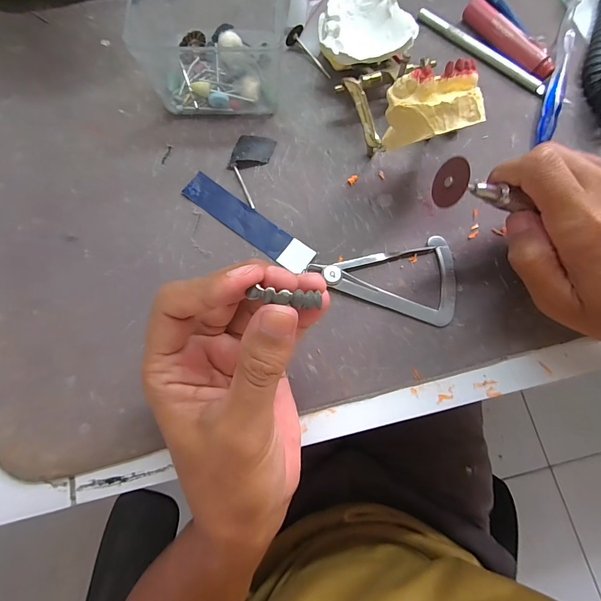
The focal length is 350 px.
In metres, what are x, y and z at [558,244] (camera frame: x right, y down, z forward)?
(0.132, -0.029, 0.180)

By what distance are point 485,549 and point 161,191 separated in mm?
514

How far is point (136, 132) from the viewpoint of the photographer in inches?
10.04

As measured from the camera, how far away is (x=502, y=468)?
3.107 ft

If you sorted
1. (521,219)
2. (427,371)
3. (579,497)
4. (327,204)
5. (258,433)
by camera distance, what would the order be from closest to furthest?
1. (258,433)
2. (521,219)
3. (427,371)
4. (327,204)
5. (579,497)

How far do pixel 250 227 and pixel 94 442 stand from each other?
16.1cm

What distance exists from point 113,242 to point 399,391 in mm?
214

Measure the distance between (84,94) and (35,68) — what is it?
0.148 feet

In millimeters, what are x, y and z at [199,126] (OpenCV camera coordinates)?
(-77, -133, 258)

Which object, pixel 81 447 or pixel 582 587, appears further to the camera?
pixel 582 587

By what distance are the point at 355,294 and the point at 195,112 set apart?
180 mm

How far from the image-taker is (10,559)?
49.7 cm

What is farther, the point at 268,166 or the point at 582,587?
the point at 582,587

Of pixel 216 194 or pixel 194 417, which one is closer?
pixel 194 417

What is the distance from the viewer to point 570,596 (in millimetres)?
899

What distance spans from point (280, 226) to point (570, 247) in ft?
0.538

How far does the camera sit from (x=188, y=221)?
0.785ft

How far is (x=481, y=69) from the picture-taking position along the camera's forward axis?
0.276m

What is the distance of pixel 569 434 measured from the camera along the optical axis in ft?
2.812

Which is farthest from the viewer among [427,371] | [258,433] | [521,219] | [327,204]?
[327,204]

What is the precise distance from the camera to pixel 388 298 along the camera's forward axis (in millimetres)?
230

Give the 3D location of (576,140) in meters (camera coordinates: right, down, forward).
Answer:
(0.210, -0.123, 0.263)

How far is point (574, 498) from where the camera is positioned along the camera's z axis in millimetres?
893
